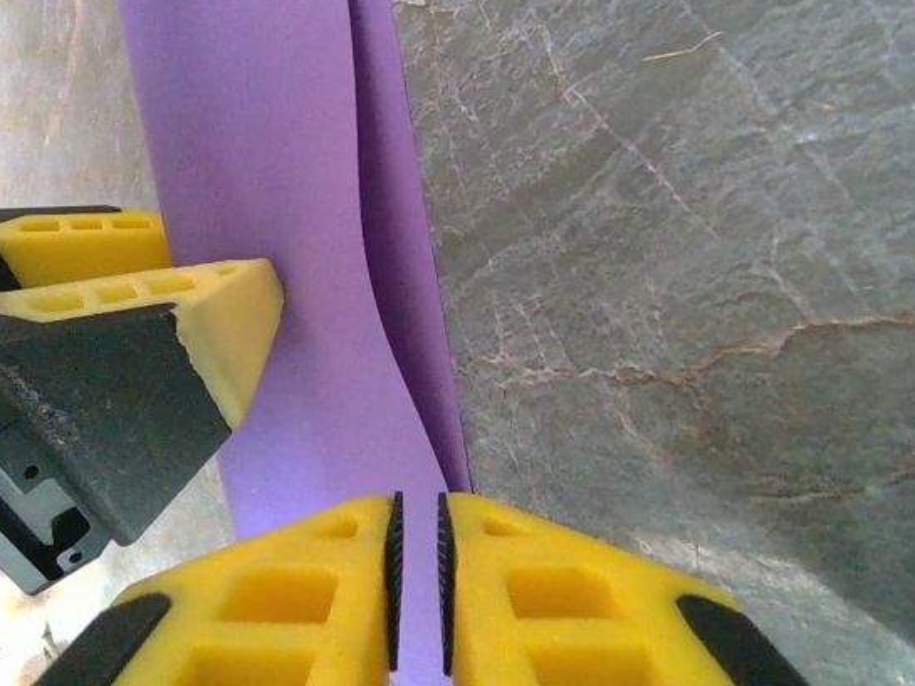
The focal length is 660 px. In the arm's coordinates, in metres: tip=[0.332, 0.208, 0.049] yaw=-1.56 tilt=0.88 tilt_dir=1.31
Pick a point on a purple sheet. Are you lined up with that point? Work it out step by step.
Purple sheet: at (266, 61)
Spot straight below the gripper: (563, 451)
Gap right in the image ≈ -0.090 m
Gap up in the image ≈ 0.070 m
Image right, in the arm's axes = (cos(yaw), sin(yaw)) = (cos(-1.56), sin(-1.56)) = (0.011, -1.000)
Image up, in the arm's axes = (-sin(yaw), cos(yaw)) = (1.000, 0.011)
Move = gap right × image right + gap up × image up = -0.090 × (0.011, -1.000) + 0.070 × (1.000, 0.011) = (0.069, 0.091) m
Goal = tip + move = (0.332, 0.208) + (0.069, 0.091) = (0.401, 0.299) m
Length of the move = √(0.069² + 0.091²) = 0.114 m
Lined up (within 0.02 m)? 0.114 ≥ 0.02, so no
